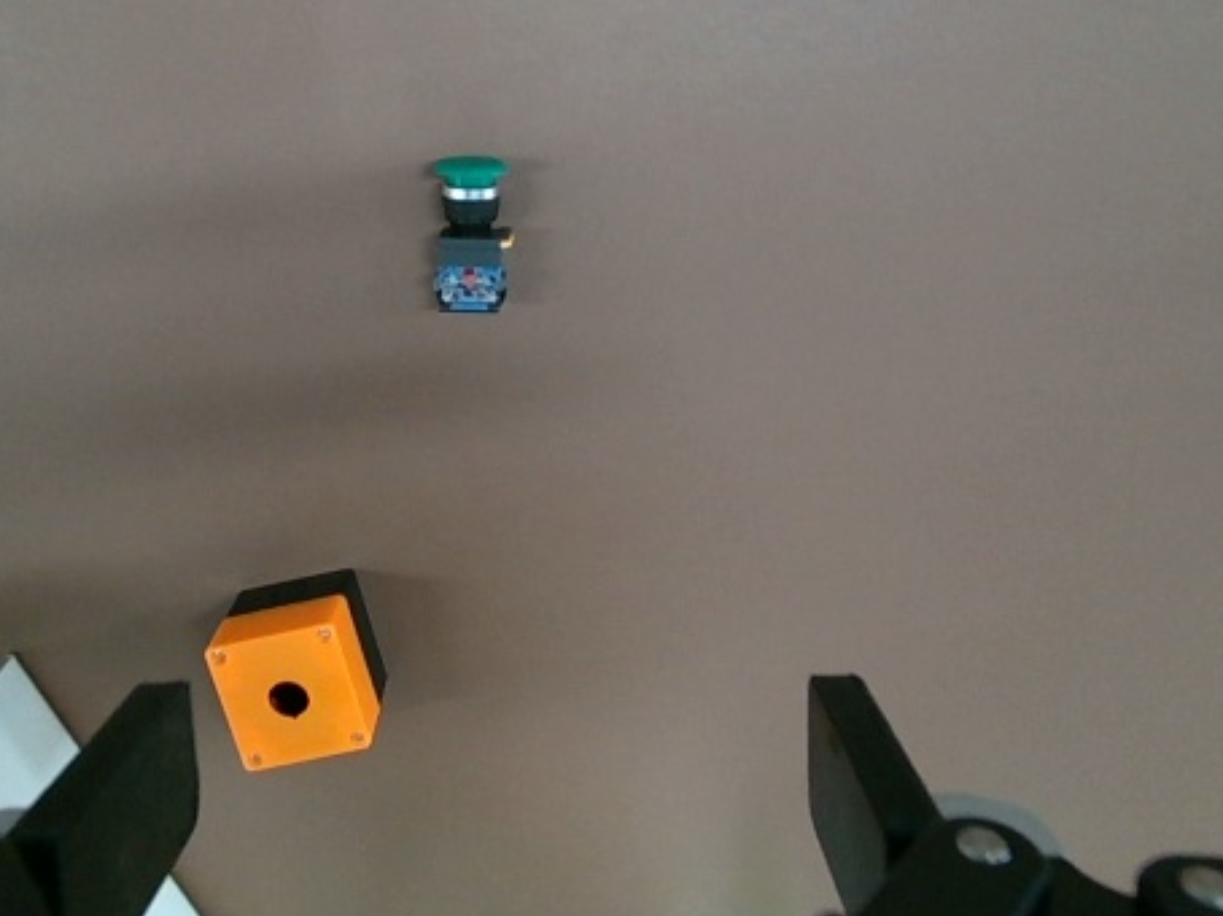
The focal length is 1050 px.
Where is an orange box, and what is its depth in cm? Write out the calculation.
Location: (292, 656)
Endpoints: (278, 586), (316, 757)
Apparent span = √((316 − 278)² + (757 − 586)²) = 175 px
Real span ≈ 9.6 cm
Depth = focal length × real span ÷ apparent span = 1050 × 9.6 ÷ 175 = 57.6 cm
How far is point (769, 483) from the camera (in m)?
0.600
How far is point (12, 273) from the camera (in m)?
0.561
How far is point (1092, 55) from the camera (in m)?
0.542
